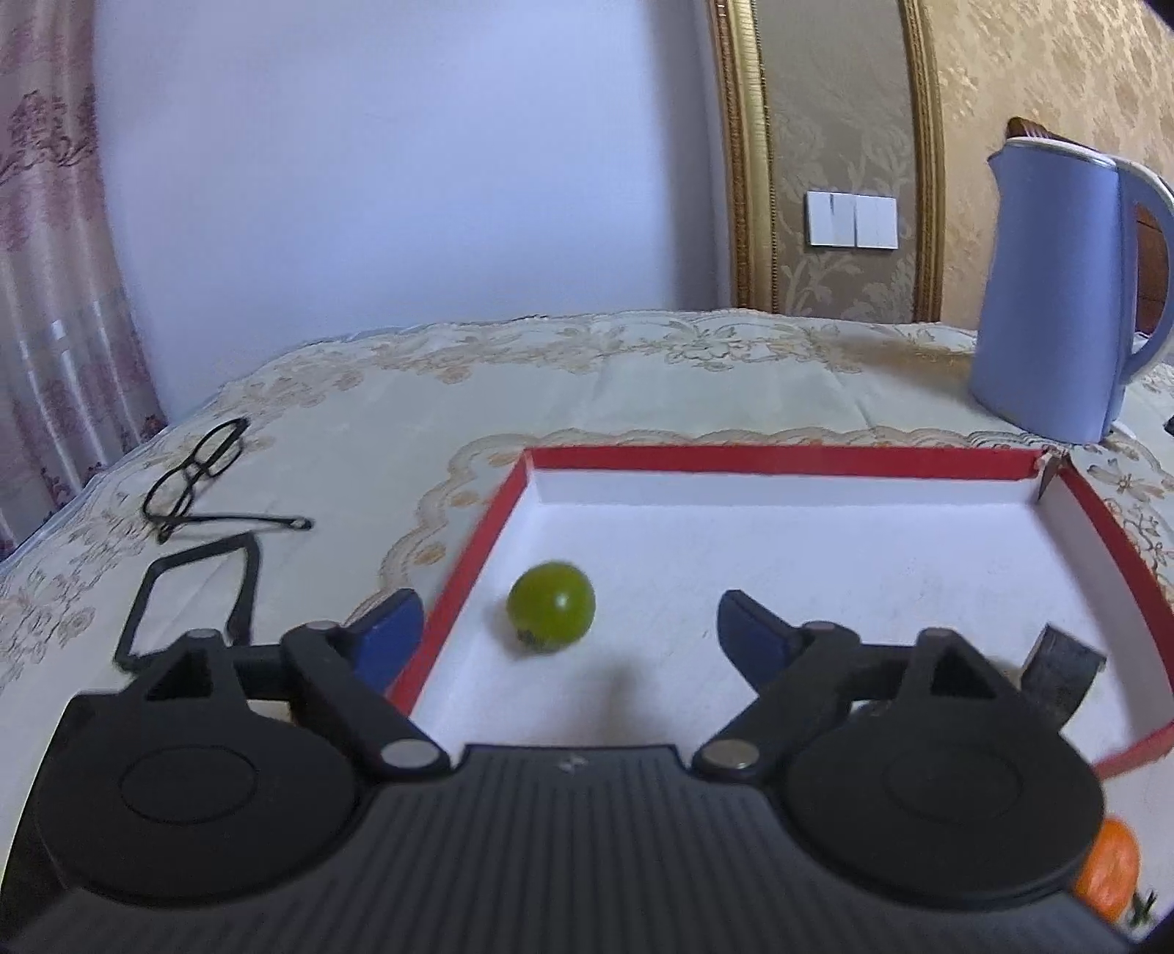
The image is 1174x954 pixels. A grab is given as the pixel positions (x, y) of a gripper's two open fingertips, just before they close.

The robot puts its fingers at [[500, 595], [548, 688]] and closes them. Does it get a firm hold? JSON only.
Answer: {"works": false, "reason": "blocked"}

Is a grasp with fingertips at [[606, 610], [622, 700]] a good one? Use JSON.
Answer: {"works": false, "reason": "finger_hits_object"}

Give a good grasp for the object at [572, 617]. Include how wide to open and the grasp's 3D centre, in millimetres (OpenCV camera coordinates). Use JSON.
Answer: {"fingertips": [[494, 636], [603, 600]], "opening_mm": 48, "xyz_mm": [-9, 64, 220]}

